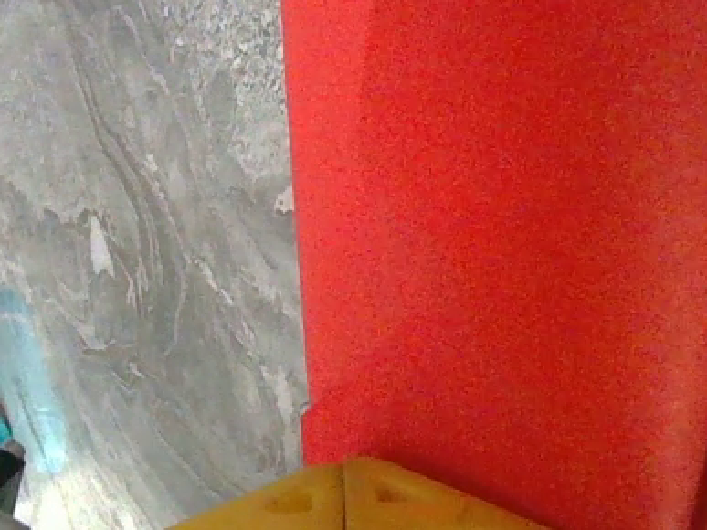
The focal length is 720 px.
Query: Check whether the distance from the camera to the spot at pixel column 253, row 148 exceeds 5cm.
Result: yes
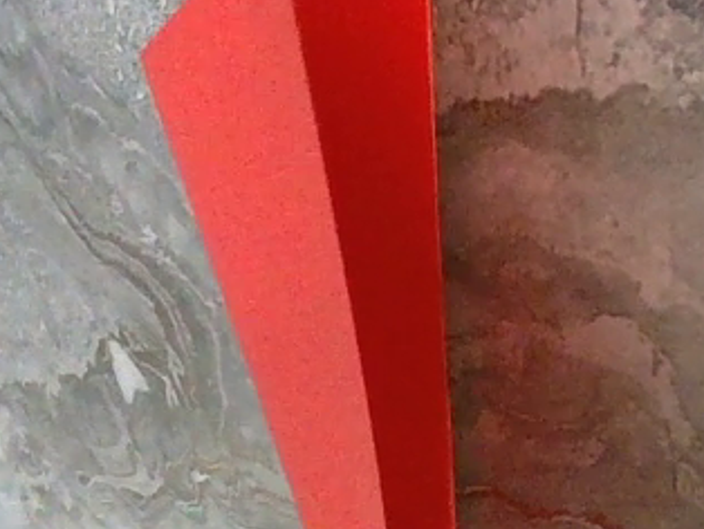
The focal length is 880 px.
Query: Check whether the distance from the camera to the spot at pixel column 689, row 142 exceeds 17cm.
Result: no
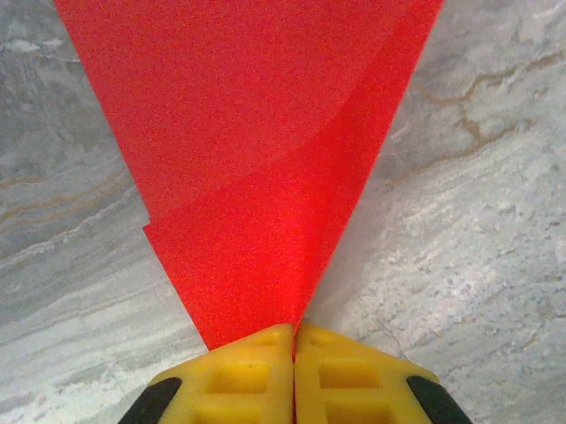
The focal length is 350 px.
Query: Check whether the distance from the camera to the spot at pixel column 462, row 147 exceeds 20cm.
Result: no
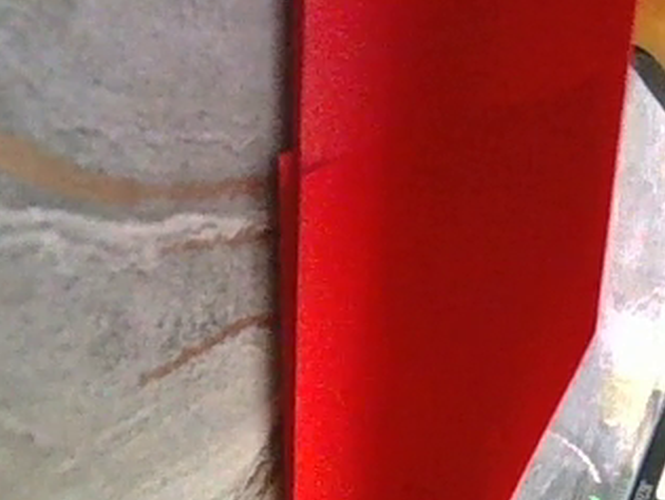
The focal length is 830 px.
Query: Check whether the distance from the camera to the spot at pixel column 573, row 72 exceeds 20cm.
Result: no
